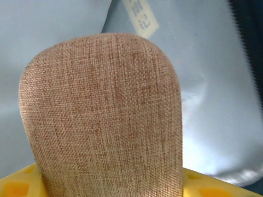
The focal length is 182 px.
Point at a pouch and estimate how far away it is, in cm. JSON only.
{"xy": [107, 124], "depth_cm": 6.3}
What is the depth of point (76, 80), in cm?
6.1
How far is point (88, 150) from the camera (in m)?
0.066
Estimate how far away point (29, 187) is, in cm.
6.9
